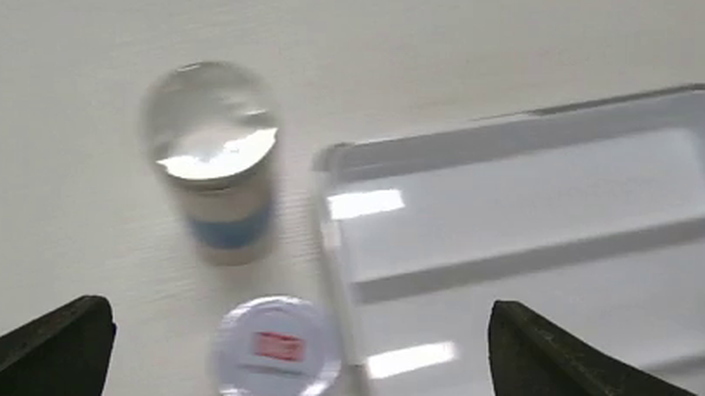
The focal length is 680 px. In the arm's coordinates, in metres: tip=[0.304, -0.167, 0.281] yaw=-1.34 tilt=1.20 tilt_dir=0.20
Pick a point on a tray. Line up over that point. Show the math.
Tray: at (620, 215)
Spot straight below the gripper: (280, 389)
Gap right in the image ≈ 0.222 m
Gap up in the image ≈ 0.122 m
Image right, in the arm's axes = (cos(yaw), sin(yaw)) = (cos(-1.34), sin(-1.34)) = (0.229, -0.973)
Image up, in the arm's axes = (-sin(yaw), cos(yaw)) = (0.973, 0.229)
Move = gap right × image right + gap up × image up = 0.222 × (0.229, -0.973) + 0.122 × (0.973, 0.229) = (0.170, -0.188) m
Target = tip + move = (0.304, -0.167) + (0.170, -0.188) = (0.474, -0.355) m
Length of the move = √(0.170² + (-0.188)²) = 0.253 m
Lined up to begin with (within 0.02 m)? 0.253 ≥ 0.02, so no
